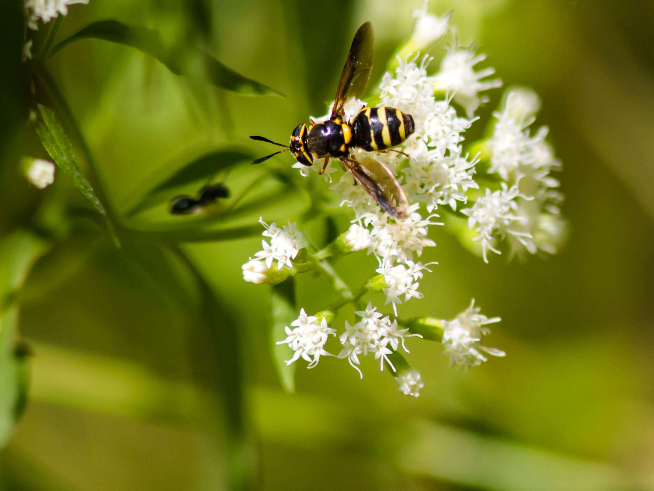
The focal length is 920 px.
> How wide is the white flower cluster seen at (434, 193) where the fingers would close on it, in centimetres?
approximately 3.8 centimetres
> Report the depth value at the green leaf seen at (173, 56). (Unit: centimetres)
approximately 10.5 centimetres
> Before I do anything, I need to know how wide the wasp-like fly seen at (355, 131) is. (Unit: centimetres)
approximately 2.0 centimetres
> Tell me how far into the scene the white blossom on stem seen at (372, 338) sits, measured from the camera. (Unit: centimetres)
approximately 9.8 centimetres
